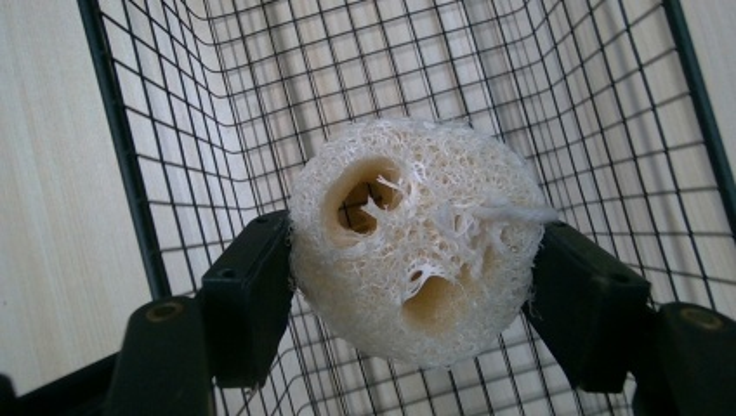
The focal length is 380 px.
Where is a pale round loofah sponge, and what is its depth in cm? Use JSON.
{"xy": [420, 210], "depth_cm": 7.5}
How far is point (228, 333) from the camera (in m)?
0.069
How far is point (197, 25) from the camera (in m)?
0.176
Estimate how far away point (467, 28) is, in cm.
17.3
